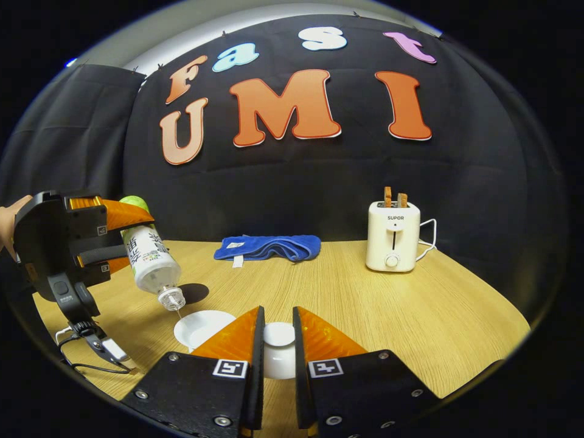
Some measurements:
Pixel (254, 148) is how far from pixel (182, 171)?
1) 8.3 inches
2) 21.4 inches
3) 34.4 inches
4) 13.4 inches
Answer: 4
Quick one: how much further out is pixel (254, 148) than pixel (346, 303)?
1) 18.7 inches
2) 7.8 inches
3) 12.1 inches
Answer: 3
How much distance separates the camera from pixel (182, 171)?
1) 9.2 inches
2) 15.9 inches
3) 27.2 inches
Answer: 3
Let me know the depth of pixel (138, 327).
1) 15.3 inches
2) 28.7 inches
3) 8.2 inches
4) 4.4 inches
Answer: 3
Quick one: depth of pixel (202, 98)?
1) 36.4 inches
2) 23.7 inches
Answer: 2
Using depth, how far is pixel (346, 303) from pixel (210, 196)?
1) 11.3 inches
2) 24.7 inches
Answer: 2
